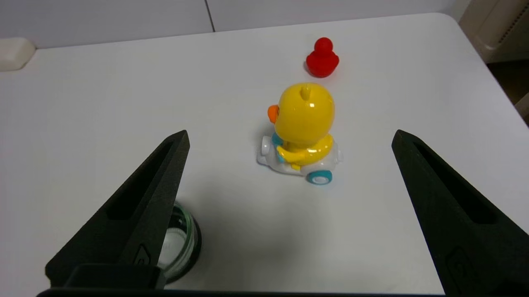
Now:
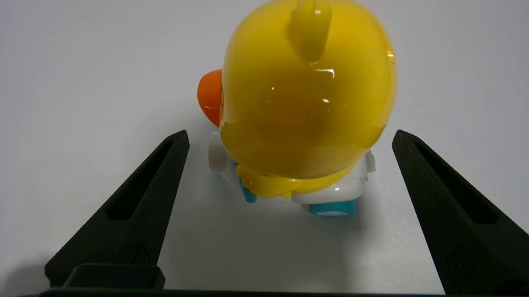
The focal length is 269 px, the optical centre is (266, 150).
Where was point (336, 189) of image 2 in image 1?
[321, 163]
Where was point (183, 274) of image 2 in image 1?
[240, 209]
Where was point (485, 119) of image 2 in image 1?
hidden
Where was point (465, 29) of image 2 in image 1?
[404, 95]
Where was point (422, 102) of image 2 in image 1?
[375, 132]
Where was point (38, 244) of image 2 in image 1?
hidden
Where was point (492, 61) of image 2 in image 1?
[417, 112]
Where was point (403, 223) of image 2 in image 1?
[359, 191]
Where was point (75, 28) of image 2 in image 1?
[181, 82]
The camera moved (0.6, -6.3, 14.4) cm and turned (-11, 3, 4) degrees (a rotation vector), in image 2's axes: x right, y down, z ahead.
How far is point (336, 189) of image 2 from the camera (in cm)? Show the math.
Match in image 1: (321, 163)
Lens distortion: small
Corrected for the turn = (321, 163) rotated by (11, -3, -4) degrees = (306, 108)
Parallax in y = 108 - 189 = -81 px
Pixels from centre = 108 - 150 = -42 px
Depth = (focal length * move down - pixels from centre * move ahead) / parallax = (269 * (-6.3) - (-42) * 14.4) / (-81) = (-1694.7 - (-604.8)) / (-81) = -1089.9 / (-81) = 13.5 cm
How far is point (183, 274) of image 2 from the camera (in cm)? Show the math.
Match in image 1: (240, 209)
Lens distortion: small
Corrected for the turn = (240, 209) rotated by (11, -3, -4) degrees = (229, 159)
Parallax in y = 159 - 274 = -115 px
Pixels from centre = 159 - 150 = 9 px
Depth = (focal length * move down - pixels from centre * move ahead) / parallax = (269 * (-6.3) - 9 * 14.4) / (-115) = (-1694.7 - 129.6) / (-115) = -1824.3 / (-115) = 15.9 cm
